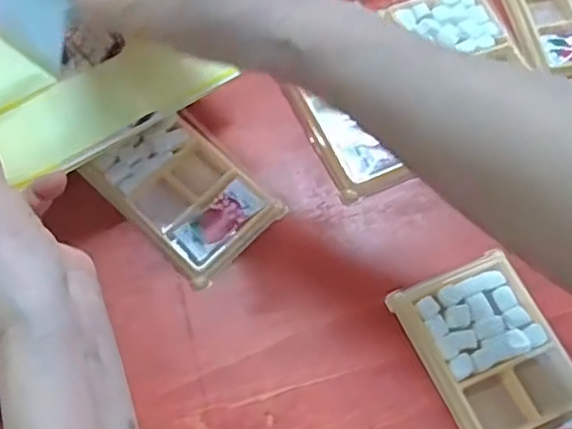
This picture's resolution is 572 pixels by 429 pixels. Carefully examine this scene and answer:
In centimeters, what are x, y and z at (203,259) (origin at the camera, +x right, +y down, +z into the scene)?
(-5.2, 2.8, 38.6)

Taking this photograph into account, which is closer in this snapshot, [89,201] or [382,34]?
[382,34]

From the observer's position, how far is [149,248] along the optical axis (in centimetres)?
39.8

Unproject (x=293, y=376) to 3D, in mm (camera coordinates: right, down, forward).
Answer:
(3, 97, 376)

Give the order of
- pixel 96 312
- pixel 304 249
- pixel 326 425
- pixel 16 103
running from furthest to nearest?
pixel 304 249, pixel 326 425, pixel 16 103, pixel 96 312

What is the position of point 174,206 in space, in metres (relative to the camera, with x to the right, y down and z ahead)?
(-0.074, -0.005, 0.404)

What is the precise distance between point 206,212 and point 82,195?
0.277 feet

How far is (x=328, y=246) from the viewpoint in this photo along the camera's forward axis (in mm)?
416

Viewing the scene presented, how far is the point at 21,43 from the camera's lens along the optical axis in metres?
0.328

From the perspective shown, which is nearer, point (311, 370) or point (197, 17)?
point (197, 17)

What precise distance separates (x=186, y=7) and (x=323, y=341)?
0.211 meters

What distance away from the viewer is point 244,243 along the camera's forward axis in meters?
0.402

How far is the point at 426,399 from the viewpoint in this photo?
0.381 metres

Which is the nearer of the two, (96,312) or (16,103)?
(96,312)

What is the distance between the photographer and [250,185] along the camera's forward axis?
16.28 inches

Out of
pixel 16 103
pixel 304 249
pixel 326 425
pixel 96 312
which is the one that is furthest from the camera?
pixel 304 249

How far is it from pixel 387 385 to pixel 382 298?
5.4cm

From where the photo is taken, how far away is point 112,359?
0.927 feet

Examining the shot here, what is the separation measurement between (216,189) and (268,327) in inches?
3.71

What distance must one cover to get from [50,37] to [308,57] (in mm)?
148

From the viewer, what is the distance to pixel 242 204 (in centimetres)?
40.7

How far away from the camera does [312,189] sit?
1.416ft

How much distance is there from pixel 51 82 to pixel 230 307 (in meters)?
0.170
